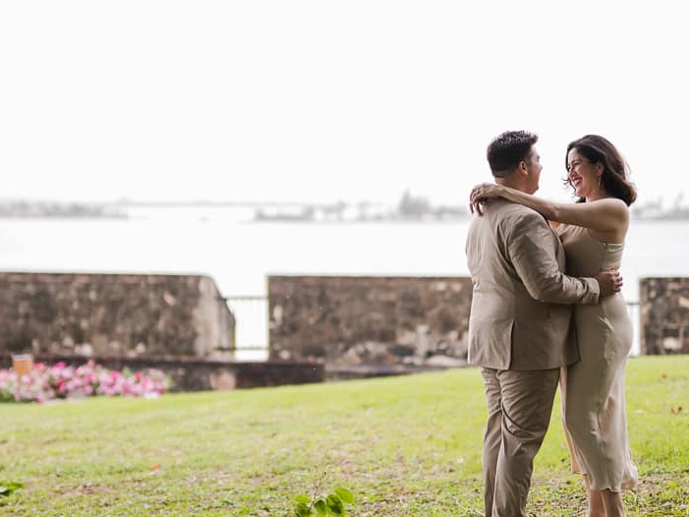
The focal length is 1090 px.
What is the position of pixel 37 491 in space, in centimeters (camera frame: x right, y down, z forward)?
(-223, 169, 798)

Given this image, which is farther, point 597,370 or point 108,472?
point 108,472

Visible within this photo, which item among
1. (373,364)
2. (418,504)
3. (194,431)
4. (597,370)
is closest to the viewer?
(597,370)

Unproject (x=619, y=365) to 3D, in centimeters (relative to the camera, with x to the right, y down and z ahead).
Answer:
(133, 51, 529)

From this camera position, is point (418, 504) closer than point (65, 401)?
Yes

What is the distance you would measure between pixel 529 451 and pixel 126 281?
44.9 feet

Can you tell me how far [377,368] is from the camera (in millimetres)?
17262

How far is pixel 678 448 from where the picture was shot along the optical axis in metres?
7.64

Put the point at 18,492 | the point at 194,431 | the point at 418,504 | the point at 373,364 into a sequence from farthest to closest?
the point at 373,364
the point at 194,431
the point at 18,492
the point at 418,504

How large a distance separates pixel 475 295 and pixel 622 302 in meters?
0.72

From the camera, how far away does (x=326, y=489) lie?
733cm

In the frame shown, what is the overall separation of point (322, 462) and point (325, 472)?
1.30 feet

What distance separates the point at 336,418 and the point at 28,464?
9.92ft

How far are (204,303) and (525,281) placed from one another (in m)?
13.3

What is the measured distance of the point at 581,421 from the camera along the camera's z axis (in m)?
5.22

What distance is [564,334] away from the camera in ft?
17.1

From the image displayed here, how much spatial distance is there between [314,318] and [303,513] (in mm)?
12814

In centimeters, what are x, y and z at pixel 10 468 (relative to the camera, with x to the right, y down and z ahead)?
(-275, 172, 901)

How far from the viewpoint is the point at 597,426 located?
5207 millimetres

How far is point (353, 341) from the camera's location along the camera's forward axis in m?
17.5

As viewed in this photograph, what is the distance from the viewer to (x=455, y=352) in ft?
56.3

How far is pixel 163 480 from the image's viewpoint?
8098 millimetres

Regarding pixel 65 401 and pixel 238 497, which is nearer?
pixel 238 497
